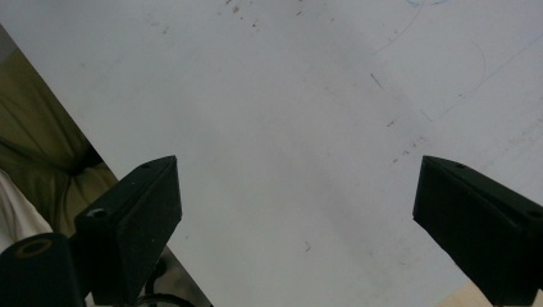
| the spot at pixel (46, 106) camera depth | 421 mm |
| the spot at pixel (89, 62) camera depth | 263 mm |
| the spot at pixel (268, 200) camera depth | 246 mm |
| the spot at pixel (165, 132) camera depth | 255 mm |
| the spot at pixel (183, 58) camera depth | 255 mm |
